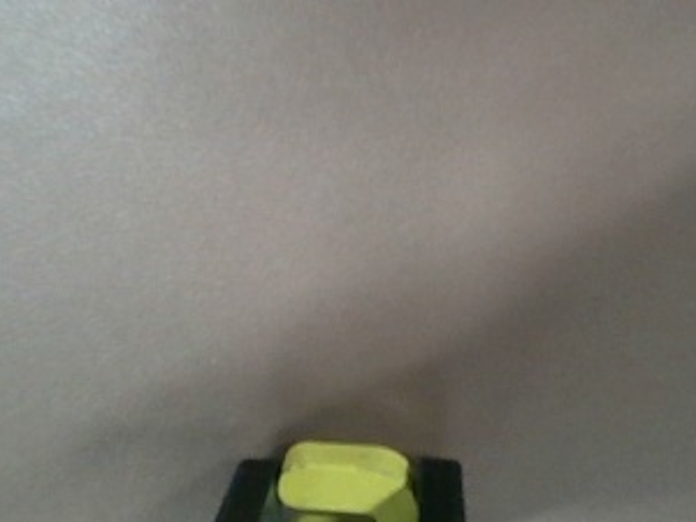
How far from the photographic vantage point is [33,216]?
0.511 feet

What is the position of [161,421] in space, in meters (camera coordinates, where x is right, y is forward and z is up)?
(-0.033, 0.167, -0.029)

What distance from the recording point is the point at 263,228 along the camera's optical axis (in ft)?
0.503

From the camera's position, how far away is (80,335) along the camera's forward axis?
163 mm

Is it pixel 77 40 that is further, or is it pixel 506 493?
pixel 506 493

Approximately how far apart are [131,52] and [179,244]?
0.033 meters

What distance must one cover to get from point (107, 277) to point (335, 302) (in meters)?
0.039

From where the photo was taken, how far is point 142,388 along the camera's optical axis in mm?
165

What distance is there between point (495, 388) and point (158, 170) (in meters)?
0.069

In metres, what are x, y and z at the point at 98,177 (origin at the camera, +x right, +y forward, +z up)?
(-0.041, 0.153, 0.014)

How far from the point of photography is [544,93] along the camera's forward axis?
0.467 ft

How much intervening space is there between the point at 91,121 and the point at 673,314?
10.4cm

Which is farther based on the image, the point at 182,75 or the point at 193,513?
the point at 193,513

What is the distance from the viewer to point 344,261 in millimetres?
154

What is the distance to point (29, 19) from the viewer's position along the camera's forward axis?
0.474 ft

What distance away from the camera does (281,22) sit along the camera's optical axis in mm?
142

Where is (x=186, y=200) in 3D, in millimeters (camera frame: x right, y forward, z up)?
(-27, 153, 10)

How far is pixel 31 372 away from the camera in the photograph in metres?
0.166

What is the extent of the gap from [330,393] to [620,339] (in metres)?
0.052
